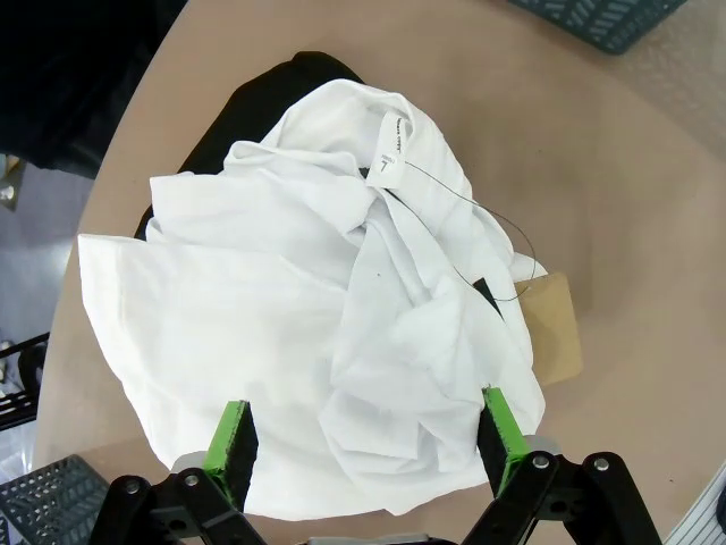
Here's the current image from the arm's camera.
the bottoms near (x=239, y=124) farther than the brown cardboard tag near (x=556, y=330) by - 0.036 m
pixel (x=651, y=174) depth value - 0.226 m
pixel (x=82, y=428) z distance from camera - 0.317 m
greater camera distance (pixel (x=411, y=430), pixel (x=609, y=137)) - Pixel (x=609, y=137)
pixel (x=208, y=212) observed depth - 0.167 m
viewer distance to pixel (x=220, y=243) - 0.161 m
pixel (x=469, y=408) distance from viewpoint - 0.152 m
